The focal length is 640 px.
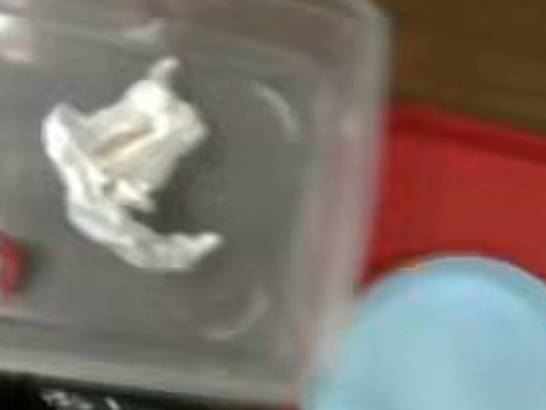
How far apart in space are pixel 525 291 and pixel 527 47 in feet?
0.554

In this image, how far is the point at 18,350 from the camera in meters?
0.314

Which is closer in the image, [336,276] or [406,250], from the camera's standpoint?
[336,276]

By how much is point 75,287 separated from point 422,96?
232 millimetres

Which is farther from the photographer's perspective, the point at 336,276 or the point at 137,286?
the point at 137,286

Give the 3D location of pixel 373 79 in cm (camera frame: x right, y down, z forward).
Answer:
(4.6, -5.7, 28.0)

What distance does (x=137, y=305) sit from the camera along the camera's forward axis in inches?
13.63

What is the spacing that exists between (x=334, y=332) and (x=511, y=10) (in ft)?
0.925

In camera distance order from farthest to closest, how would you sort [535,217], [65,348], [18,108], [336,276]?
[535,217] > [18,108] > [65,348] > [336,276]

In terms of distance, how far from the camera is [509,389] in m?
0.362

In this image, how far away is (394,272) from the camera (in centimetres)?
35.6

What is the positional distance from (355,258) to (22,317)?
0.587 feet

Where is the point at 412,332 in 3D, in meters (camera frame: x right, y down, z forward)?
(0.081, 0.074, 0.360)

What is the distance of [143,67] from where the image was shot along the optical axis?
36.7 cm

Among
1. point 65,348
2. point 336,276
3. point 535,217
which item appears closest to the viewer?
point 336,276

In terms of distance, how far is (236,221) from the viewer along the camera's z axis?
1.183 feet

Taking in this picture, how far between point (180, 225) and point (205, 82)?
0.084 meters

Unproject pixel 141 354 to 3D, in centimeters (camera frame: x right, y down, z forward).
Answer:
(-6.4, 7.4, 32.9)

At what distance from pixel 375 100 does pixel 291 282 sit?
4.84 inches

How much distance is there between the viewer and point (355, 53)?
0.287 meters

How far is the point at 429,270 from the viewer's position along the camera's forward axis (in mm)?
359

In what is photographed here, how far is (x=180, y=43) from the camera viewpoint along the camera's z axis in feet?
1.193

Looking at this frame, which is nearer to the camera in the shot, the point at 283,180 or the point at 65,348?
the point at 65,348
